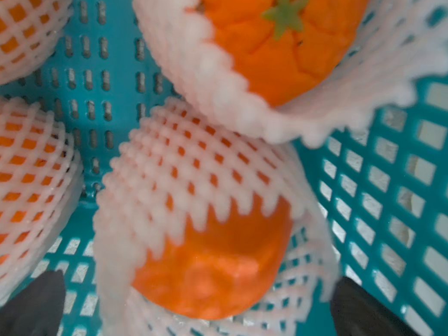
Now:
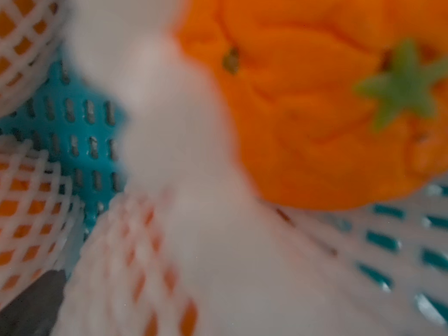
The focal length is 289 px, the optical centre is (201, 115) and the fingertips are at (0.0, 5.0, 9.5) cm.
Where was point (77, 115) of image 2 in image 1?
[77, 82]
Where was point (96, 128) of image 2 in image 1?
[93, 93]
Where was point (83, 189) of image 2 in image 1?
[81, 146]
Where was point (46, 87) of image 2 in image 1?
[52, 60]
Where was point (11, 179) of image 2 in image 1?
[30, 124]
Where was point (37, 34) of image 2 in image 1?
[54, 10]
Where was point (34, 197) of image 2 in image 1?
[48, 140]
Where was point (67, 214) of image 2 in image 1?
[71, 161]
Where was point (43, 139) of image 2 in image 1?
[48, 103]
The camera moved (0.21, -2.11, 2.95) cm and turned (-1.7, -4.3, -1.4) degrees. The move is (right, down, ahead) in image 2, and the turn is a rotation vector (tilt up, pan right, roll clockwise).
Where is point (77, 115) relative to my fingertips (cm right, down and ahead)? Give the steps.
Same point in image 1: (77, 82)
Lens distortion: small
With the camera's turn undone = (77, 82) rotated by (1.7, 4.3, 1.4) degrees = (102, 72)
Shift in y = 72 - 115 = -43 px
Pixels from centre = 72 - 115 = -43 px
Depth = (focal length * move down - pixels from centre * move ahead) / shift = (289 * (-2.11) - (-43) * 2.95) / (-43) = (-609.79 - (-126.85)) / (-43) = -482.94 / (-43) = 11.2 cm
Right of the camera = (x - centre x) * depth / focal length = (77 - 201) * 11.2 / 289 = -4.8 cm
Down from the camera = (y - centre y) * depth / focal length = (115 - 115) * 11.2 / 289 = 0.0 cm
Offset = (right, down, depth) - fingertips = (-4.8, 0.0, 11.2) - (0.0, 5.0, 9.5) = (-4.8, -5.0, 1.7) cm
Is that point where the fingertips would close? no
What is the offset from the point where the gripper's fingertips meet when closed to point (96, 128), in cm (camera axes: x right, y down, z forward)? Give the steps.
Same point in image 1: (93, 93)
Lens distortion: small
With the camera's turn undone = (93, 93) rotated by (1.7, 4.3, 1.4) degrees = (117, 83)
Shift in y = 83 - 128 = -45 px
Pixels from centre = 83 - 115 = -32 px
Depth = (focal length * move down - pixels from centre * move ahead) / shift = (289 * (-2.11) - (-32) * 2.95) / (-45) = (-609.79 - (-94.4)) / (-45) = -515.39 / (-45) = 11.5 cm
Right of the camera = (x - centre x) * depth / focal length = (96 - 201) * 11.5 / 289 = -4.2 cm
Down from the camera = (y - centre y) * depth / focal length = (128 - 115) * 11.5 / 289 = 0.5 cm
Offset = (right, down, depth) - fingertips = (-4.2, 0.5, 11.5) - (0.0, 5.0, 9.5) = (-4.2, -4.5, 2.0) cm
Is that point where the fingertips would close? no
